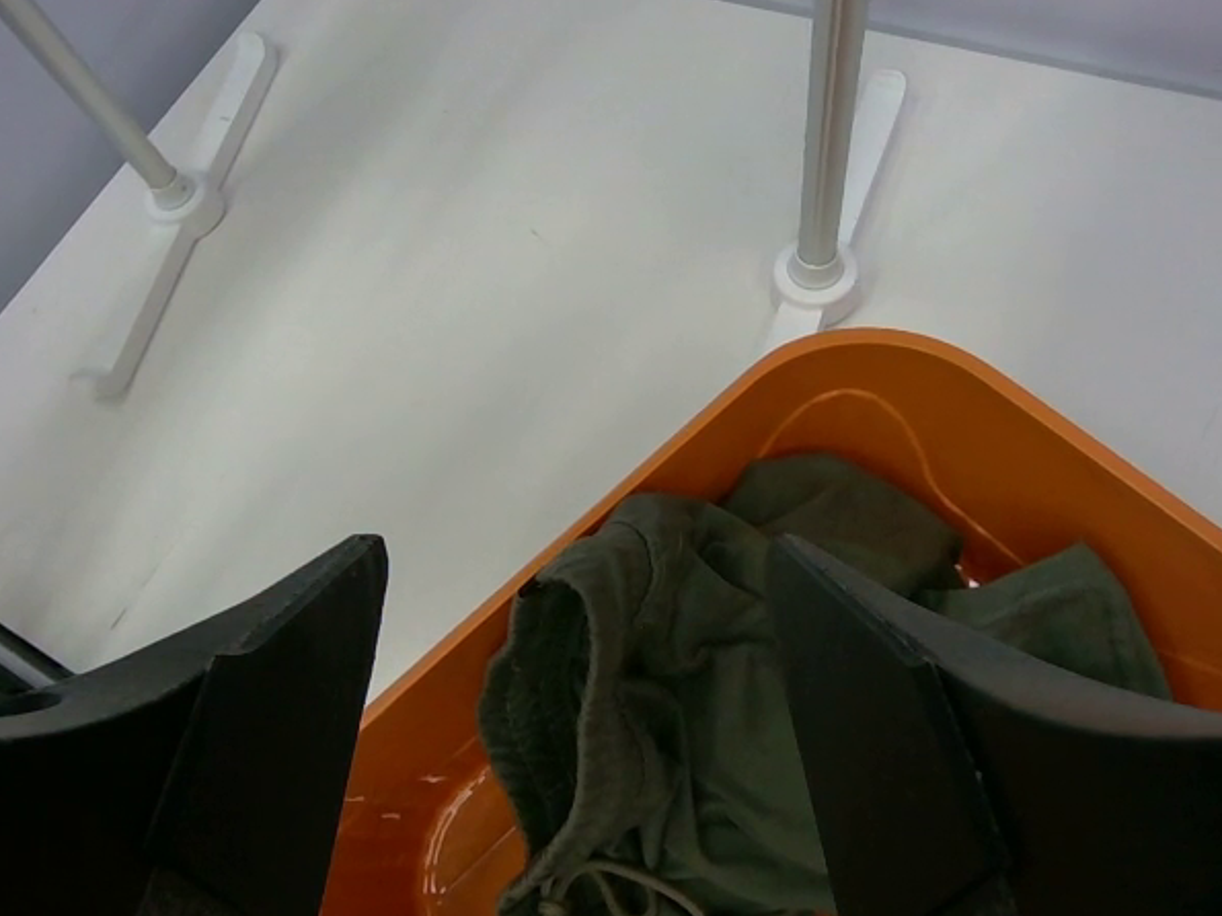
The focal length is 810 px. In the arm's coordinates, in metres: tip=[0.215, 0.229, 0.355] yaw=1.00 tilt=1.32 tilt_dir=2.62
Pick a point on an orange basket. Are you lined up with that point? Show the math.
Orange basket: at (917, 411)
Where the gripper would land, going straight down: (676, 716)
Gap right in the image ~ 0.121 m
Gap up in the image ~ 0.131 m
Image right, in the arm's axes = (cos(yaw), sin(yaw)) = (cos(1.00), sin(1.00)) = (0.540, 0.841)
Image up, in the arm's axes = (-sin(yaw), cos(yaw)) = (-0.841, 0.540)
Move = gap right * image right + gap up * image up = 0.121 * (0.540, 0.841) + 0.131 * (-0.841, 0.540) = (-0.045, 0.173) m
Target = tip + move = (0.215, 0.229) + (-0.045, 0.173) = (0.170, 0.402) m
Length of the move = sqrt((-0.045)**2 + 0.173**2) = 0.179 m
Lined up (within 0.02 m)? 0.179 >= 0.02, so no
